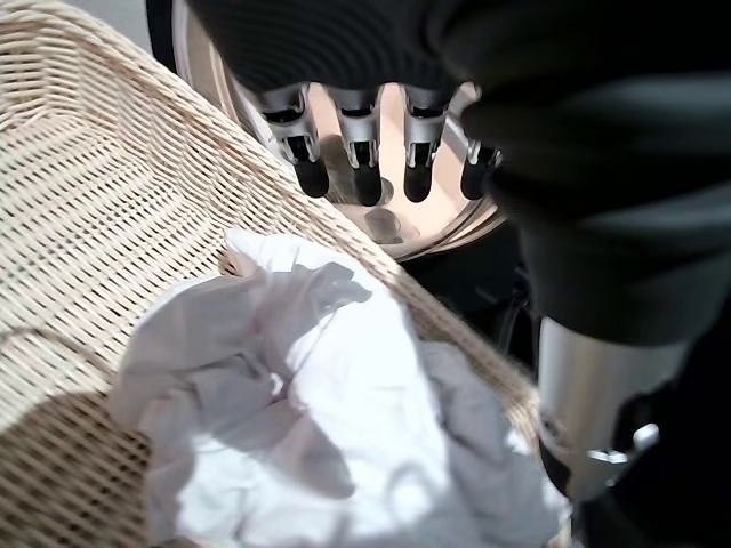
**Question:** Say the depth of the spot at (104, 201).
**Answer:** About 0.240 m.

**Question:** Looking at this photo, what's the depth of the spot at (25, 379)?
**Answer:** Roughly 0.179 m.

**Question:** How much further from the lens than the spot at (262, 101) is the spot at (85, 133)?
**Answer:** The gap is 0.138 m.

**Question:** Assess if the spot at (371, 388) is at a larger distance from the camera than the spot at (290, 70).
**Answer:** yes

